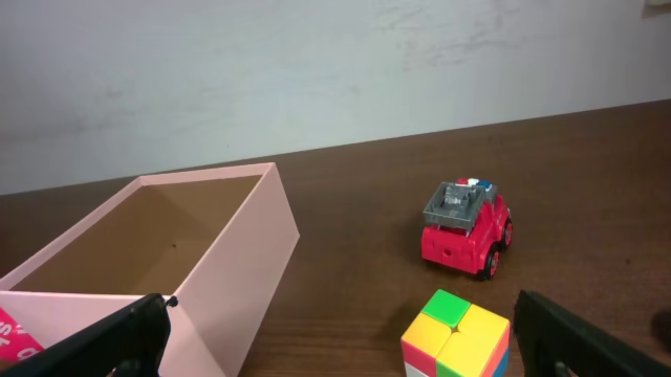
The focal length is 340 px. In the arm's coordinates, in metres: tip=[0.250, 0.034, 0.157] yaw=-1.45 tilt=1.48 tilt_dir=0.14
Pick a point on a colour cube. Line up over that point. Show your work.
Colour cube: pixel (455, 336)
Spot straight below the gripper: below the image
Error right in the image ≈ 0.051 m
Error up in the image ≈ 0.070 m
Image right, in the arm's axes = (cos(yaw), sin(yaw)) = (cos(-1.45), sin(-1.45)) = (0.121, -0.993)
Image up, in the arm's axes = (-sin(yaw), cos(yaw)) = (0.993, 0.121)
Move = error right × image right + error up × image up = 0.051 × (0.121, -0.993) + 0.070 × (0.993, 0.121) = (0.076, -0.042) m
Goal = tip + move = (0.250, 0.034) + (0.076, -0.042) = (0.326, -0.008) m
Length of the move = √(0.076² + (-0.042)²) = 0.087 m
Lined up before moving (within 0.02 m)? 0.087 ≥ 0.02, so no
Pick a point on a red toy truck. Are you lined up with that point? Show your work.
Red toy truck: pixel (467, 235)
Spot straight below the gripper: below the image
Error right in the image ≈ 0.088 m
Error up in the image ≈ 0.162 m
Image right, in the arm's axes = (cos(yaw), sin(yaw)) = (cos(-1.45), sin(-1.45)) = (0.121, -0.993)
Image up, in the arm's axes = (-sin(yaw), cos(yaw)) = (0.993, 0.121)
Move = error right × image right + error up × image up = 0.088 × (0.121, -0.993) + 0.162 × (0.993, 0.121) = (0.172, -0.068) m
Goal = tip + move = (0.250, 0.034) + (0.172, -0.068) = (0.422, -0.034) m
Length of the move = √(0.172² + (-0.068)²) = 0.185 m
Lined up (within 0.02 m)? 0.185 ≥ 0.02, so no
